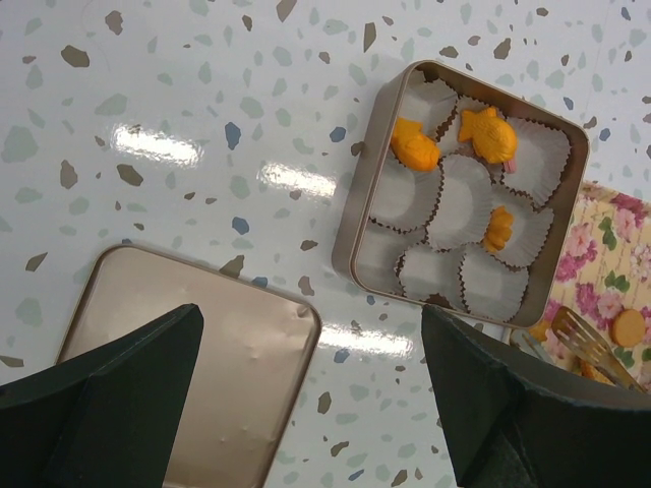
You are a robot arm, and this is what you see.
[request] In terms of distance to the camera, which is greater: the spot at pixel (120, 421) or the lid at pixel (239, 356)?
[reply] The lid at pixel (239, 356).
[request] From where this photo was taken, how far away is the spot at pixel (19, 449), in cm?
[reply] 6.1 centimeters.
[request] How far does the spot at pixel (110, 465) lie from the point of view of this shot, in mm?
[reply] 86 millimeters.
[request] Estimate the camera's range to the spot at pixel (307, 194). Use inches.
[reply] 13.4 inches.
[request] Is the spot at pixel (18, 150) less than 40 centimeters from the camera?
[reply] Yes.
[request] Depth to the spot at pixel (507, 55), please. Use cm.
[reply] 38.0 centimeters.
